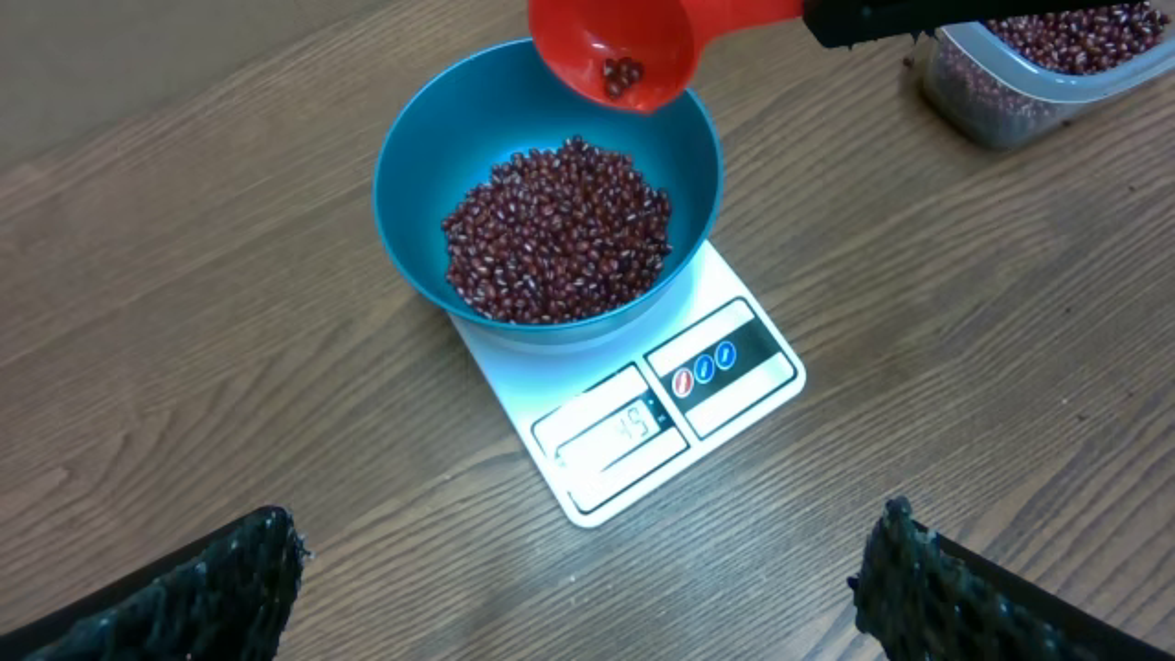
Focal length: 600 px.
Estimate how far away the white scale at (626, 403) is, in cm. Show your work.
Physical size ≈ 15.1 cm
Edge pixels: (516, 428), (746, 290)
Size in pixels = √((746 - 516)² + (428 - 290)²) = 268 px
Distance = focal length · physical size / size in pixels = 600 · 15.1 / 268 = 33.8 cm
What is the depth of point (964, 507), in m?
0.31
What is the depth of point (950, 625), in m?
0.07
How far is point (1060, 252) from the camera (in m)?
0.36
